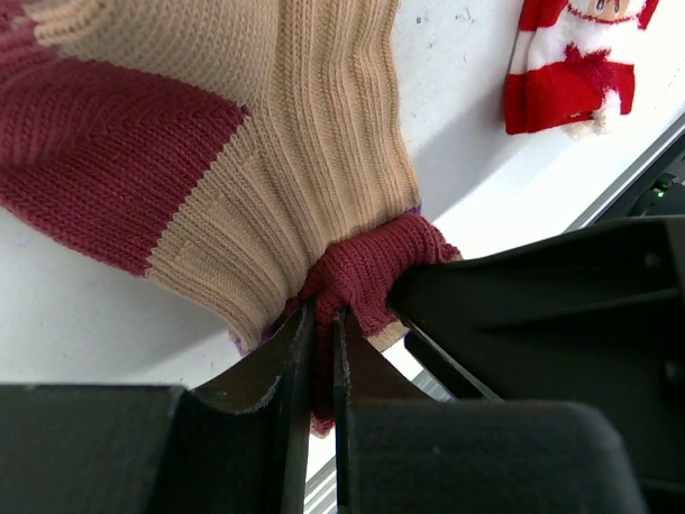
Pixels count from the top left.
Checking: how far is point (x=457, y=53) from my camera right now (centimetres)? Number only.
14
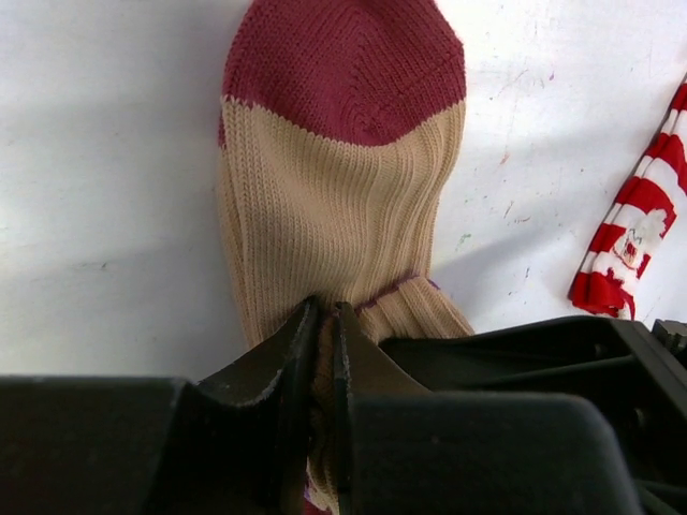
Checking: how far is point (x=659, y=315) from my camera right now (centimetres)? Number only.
43
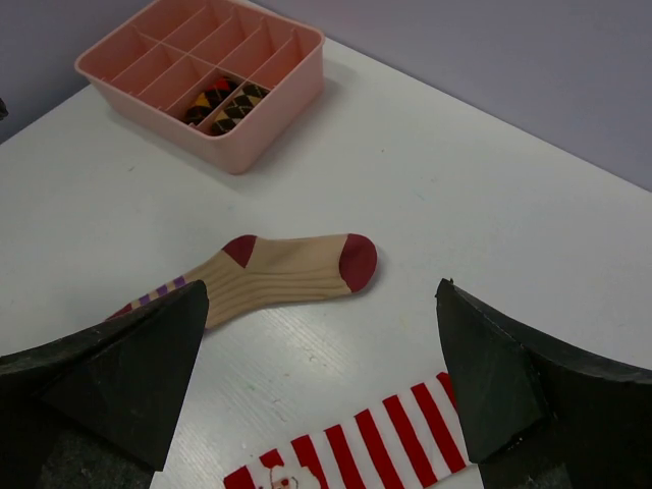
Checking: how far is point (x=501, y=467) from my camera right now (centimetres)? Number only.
9
